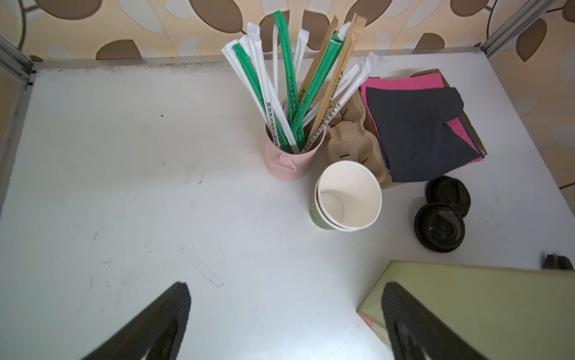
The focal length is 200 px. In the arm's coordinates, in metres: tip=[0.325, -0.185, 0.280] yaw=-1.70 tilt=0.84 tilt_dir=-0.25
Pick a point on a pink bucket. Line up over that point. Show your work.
Pink bucket: pixel (286, 165)
Where the gripper would land: (264, 272)
Offset right in the image ~ 0.027 m
Offset up in the image ~ 0.151 m
Image right, in the arm's axes = (cos(yaw), sin(yaw)) = (cos(-1.70), sin(-1.70)) = (-0.129, -0.992)
Image up, in the arm's axes = (-sin(yaw), cos(yaw)) = (0.992, -0.129)
Move = offset right * image right + offset up * image up = 0.027 * (-0.129, -0.992) + 0.151 * (0.992, -0.129) = (0.146, -0.046) m
Target = tip + move = (0.325, -0.185) + (0.146, -0.046) = (0.471, -0.231) m
Length of the move = sqrt(0.146**2 + (-0.046)**2) = 0.153 m
Lined up before moving (within 0.02 m)? 0.153 >= 0.02, so no
